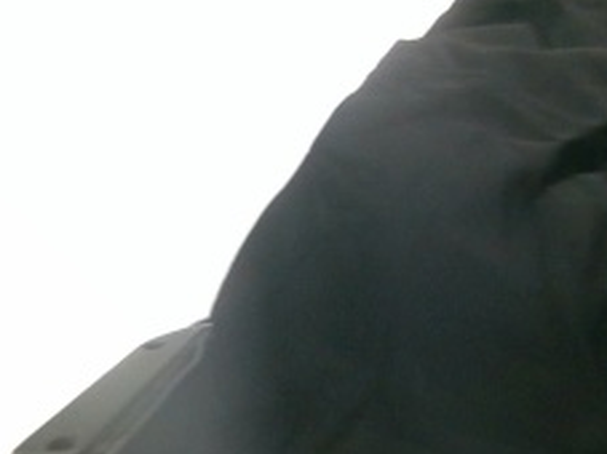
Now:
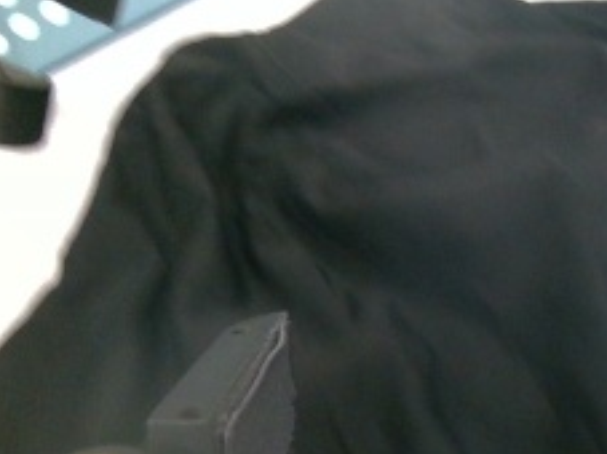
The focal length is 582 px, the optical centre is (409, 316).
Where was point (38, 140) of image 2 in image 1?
moved
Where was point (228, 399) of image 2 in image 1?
on the gripper
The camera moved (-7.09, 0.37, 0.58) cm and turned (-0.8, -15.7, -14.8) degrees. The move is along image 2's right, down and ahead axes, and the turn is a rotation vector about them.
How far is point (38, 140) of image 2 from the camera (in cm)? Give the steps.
Match in image 1: it moved, so can't triangulate
Depth by eye ~ 15.1 cm
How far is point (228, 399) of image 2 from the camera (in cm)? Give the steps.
Match in image 1: it moves with the camera, so can't triangulate
Depth by eye ~ 7.1 cm
